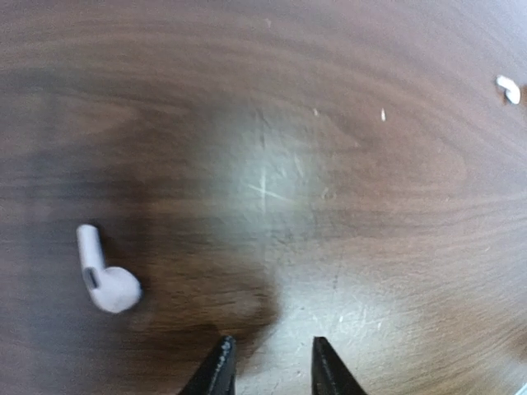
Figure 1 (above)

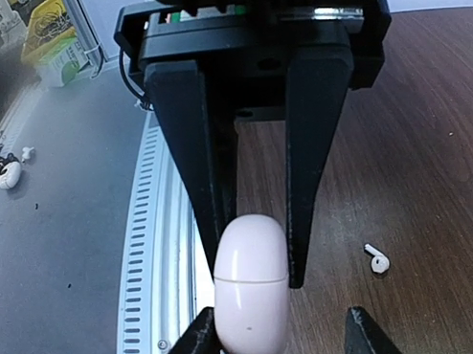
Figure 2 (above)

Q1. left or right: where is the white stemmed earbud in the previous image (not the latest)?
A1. left

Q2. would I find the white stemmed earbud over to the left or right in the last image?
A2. right

